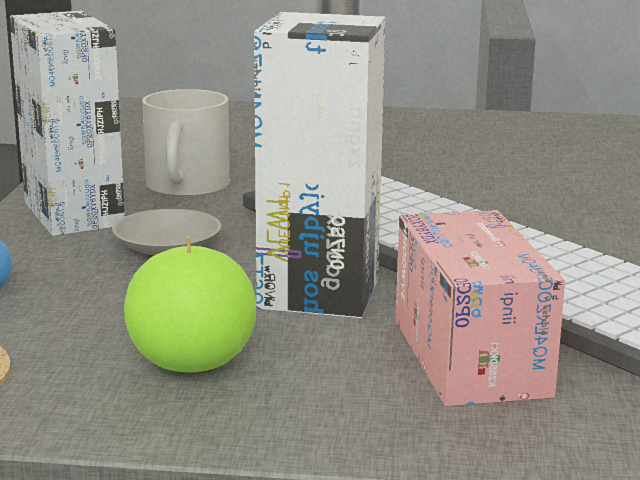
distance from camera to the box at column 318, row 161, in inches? The box at column 318, row 161 sits about 31.1 inches away.
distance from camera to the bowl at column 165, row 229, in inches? The bowl at column 165, row 229 sits about 38.3 inches away.
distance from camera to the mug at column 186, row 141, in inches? The mug at column 186, row 141 sits about 41.5 inches away.
